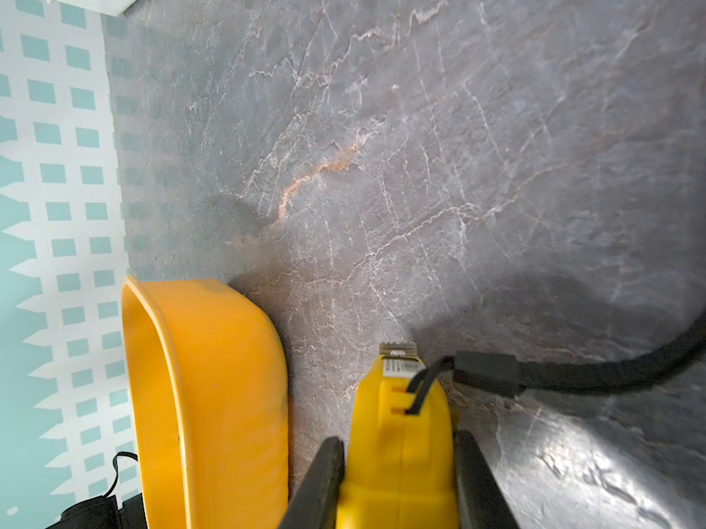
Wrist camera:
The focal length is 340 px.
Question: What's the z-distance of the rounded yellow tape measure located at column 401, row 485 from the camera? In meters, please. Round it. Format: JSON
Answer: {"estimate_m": 0.07}

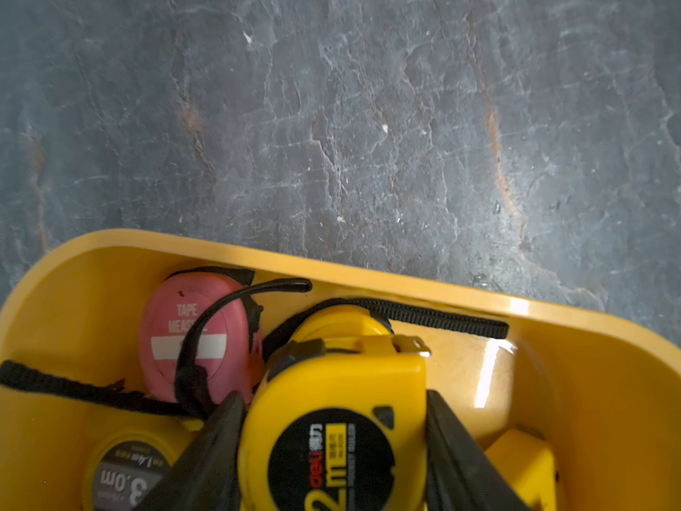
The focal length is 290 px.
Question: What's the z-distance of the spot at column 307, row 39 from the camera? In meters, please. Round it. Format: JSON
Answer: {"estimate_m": 0.16}

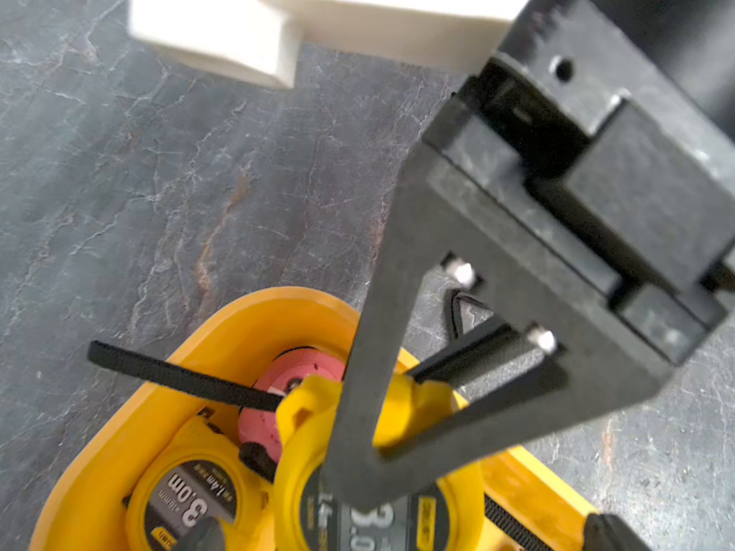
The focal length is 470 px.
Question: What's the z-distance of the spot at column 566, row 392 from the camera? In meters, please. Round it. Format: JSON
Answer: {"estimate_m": 0.09}

